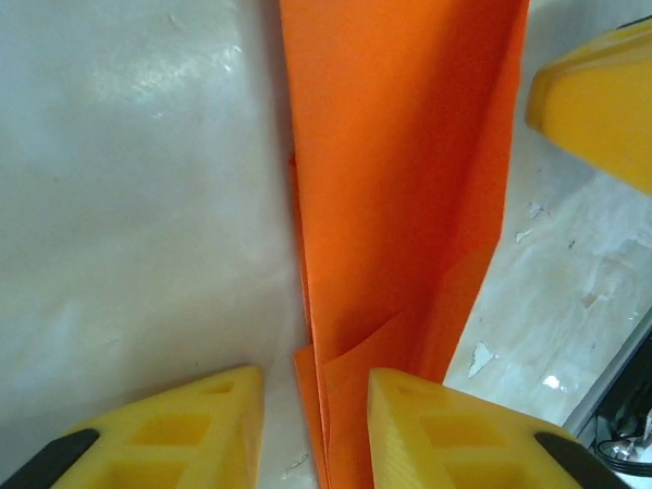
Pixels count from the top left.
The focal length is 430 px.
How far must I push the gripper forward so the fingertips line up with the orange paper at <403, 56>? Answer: 3.4 cm along the approach axis.
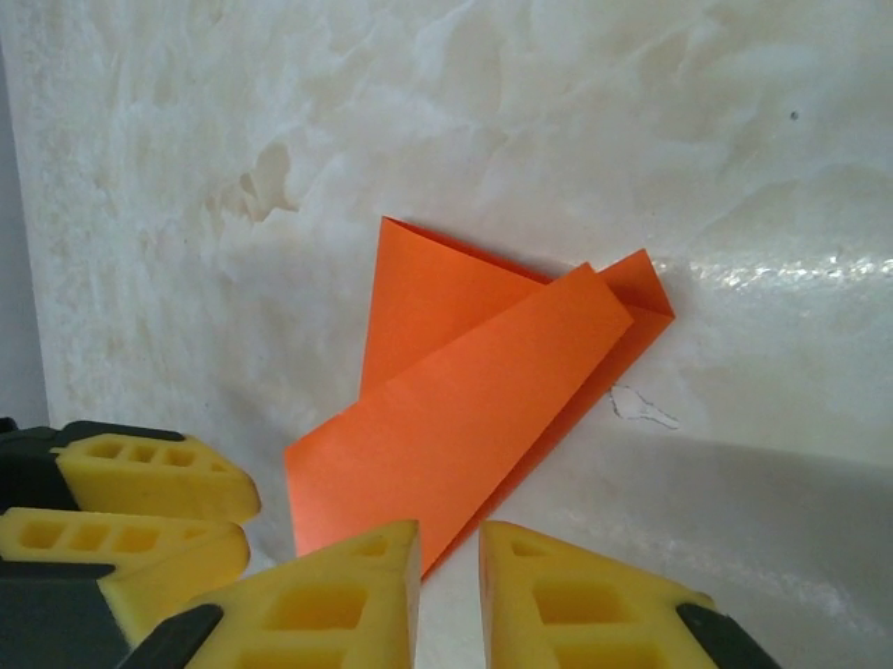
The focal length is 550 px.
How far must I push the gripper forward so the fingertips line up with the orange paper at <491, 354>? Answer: 3.8 cm along the approach axis.
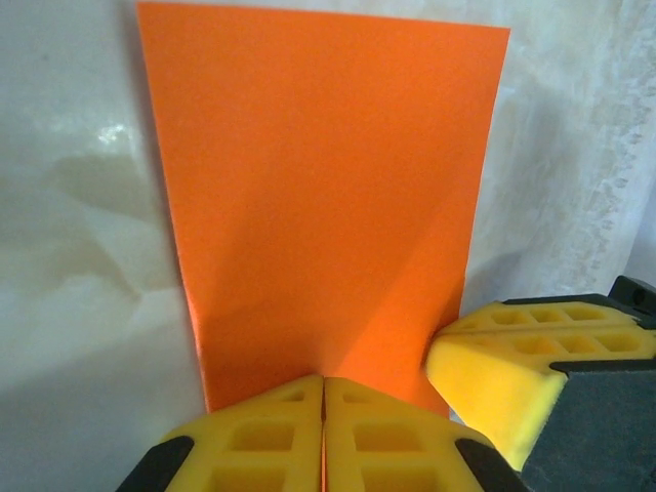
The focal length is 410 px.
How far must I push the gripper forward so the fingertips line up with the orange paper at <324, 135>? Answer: 0.7 cm along the approach axis.
